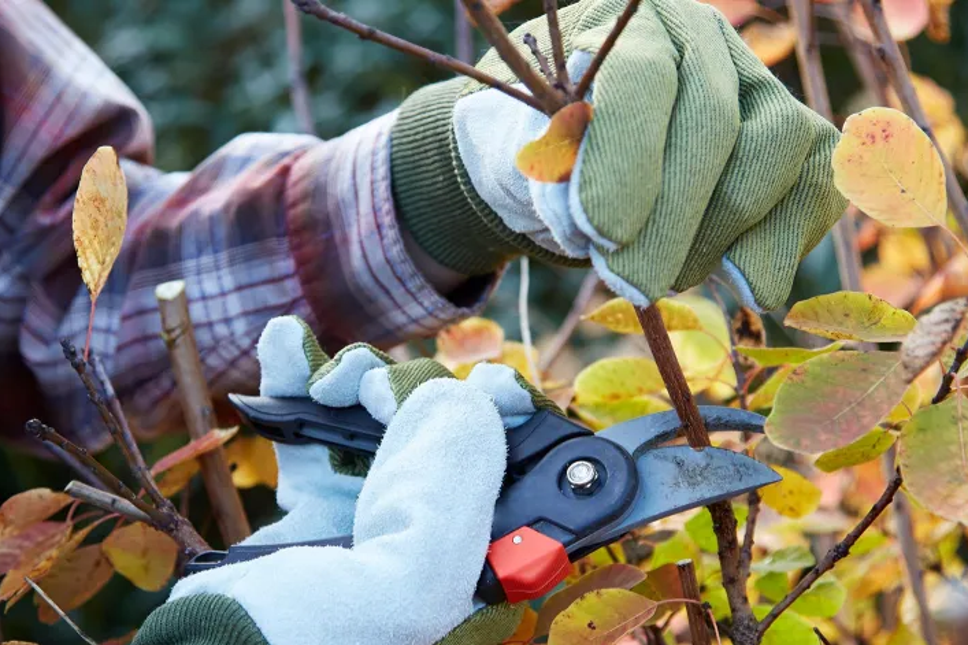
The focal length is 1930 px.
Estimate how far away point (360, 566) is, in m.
0.63
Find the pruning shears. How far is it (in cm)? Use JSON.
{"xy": [541, 485], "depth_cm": 65.9}
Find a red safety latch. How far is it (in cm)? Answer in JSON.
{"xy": [527, 563], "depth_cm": 63.4}
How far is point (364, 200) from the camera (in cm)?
82.2
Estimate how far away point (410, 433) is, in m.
0.66
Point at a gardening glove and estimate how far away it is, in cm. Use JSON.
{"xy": [315, 601], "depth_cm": 62.3}
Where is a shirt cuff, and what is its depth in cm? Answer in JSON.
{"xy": [364, 247], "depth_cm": 82.9}
